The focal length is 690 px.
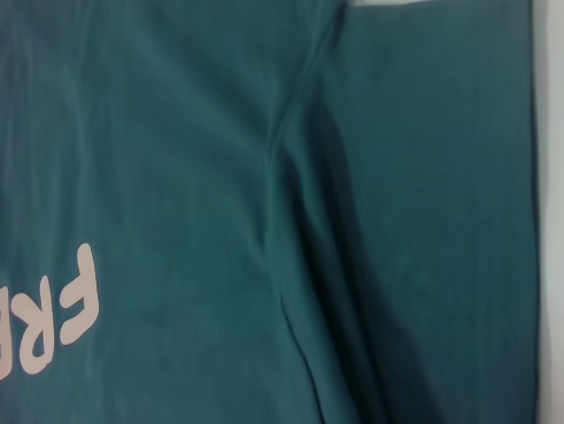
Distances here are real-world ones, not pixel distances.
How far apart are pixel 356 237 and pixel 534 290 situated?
0.228 ft

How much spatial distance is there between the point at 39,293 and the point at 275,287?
17.2cm

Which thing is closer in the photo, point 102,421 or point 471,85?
point 471,85

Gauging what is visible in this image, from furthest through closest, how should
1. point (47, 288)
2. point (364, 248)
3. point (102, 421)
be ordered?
point (47, 288) → point (102, 421) → point (364, 248)

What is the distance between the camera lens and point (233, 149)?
0.301m

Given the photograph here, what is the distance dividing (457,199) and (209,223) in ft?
0.380

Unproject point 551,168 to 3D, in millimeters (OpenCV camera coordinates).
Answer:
(88, -14, 225)

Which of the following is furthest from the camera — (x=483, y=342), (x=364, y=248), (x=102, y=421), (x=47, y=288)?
(x=47, y=288)

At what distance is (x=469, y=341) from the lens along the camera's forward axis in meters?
0.230

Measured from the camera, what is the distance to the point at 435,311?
0.239 m

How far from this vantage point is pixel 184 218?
0.323 m

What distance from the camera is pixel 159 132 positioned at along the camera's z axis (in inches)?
13.63

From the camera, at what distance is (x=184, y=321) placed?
0.309 m

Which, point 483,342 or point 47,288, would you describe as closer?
point 483,342

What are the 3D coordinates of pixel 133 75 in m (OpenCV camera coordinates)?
(-0.080, -0.074, 0.379)

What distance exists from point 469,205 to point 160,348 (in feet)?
0.507

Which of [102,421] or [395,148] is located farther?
[102,421]

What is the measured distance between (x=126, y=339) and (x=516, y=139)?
20.0 cm

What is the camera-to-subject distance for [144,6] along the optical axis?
1.287 ft

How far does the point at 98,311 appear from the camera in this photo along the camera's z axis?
0.352 meters

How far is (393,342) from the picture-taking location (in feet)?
0.804

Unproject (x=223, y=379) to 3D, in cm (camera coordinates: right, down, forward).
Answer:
(-2.4, 6.9, 28.7)
